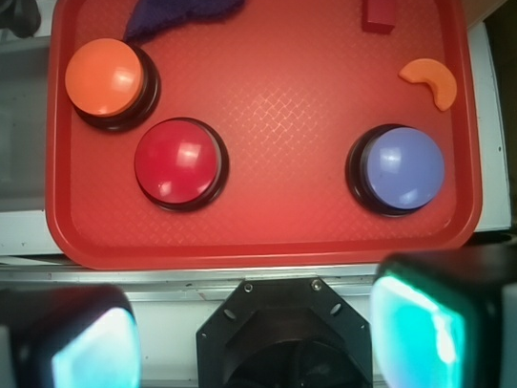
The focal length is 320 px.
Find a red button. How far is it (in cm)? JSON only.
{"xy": [179, 161], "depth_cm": 25.7}
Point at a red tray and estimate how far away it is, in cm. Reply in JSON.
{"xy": [282, 99], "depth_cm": 30.2}
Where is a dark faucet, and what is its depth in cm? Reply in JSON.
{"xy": [1, 4], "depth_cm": 26.5}
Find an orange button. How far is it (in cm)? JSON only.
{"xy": [107, 78], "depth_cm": 26.6}
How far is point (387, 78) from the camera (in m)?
0.307
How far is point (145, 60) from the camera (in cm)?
27.9
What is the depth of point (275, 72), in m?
0.304
